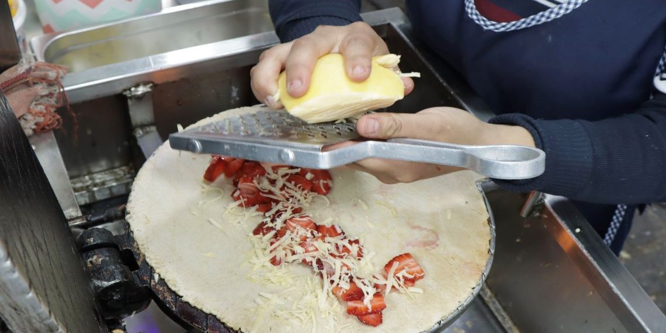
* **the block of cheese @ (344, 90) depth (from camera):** 67cm
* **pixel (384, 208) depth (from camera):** 84cm
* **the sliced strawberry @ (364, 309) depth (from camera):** 72cm
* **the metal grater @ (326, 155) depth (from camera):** 59cm
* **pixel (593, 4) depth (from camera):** 83cm
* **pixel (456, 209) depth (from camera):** 84cm
